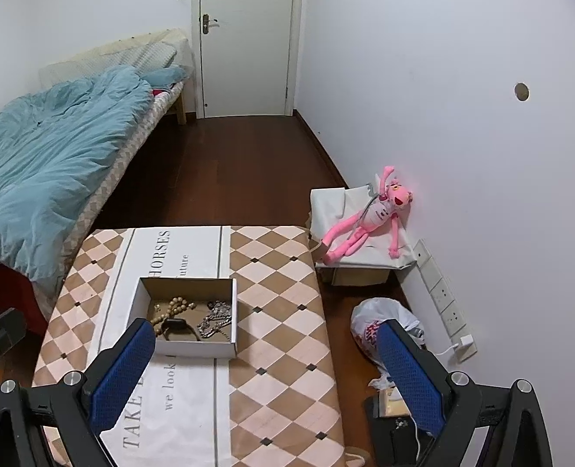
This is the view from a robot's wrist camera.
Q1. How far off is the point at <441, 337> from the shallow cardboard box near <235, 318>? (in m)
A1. Approximately 0.722 metres.

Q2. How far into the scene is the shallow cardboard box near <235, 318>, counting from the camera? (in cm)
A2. Approximately 38.7 centimetres.

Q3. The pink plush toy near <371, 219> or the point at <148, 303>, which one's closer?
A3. The point at <148, 303>.

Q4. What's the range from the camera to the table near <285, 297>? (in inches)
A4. Approximately 19.9 inches.

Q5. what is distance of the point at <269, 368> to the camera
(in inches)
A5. Approximately 15.8 inches.

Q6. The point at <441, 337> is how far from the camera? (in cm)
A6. Approximately 73.2 centimetres.

